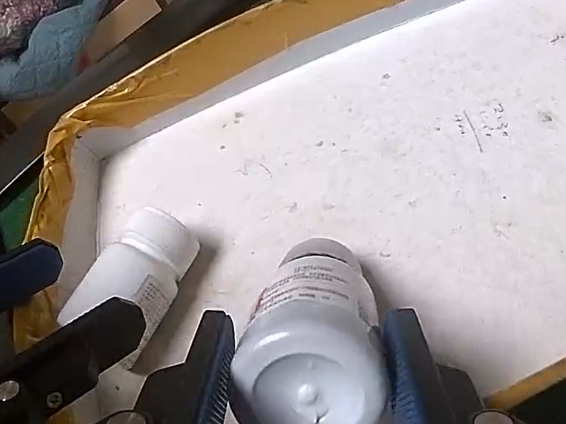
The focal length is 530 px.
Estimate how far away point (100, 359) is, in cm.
14.1
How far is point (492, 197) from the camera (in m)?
0.18
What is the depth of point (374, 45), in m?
0.25
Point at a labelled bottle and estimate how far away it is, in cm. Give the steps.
Location: (311, 360)
Edges: (237, 348), (382, 348)
Size in pixels = 382 - 237 = 145 px
Physical size ≈ 2.9 cm
Distance from the camera = focal length * physical size / size in pixels = 530 * 2.9 / 145 = 10.6 cm
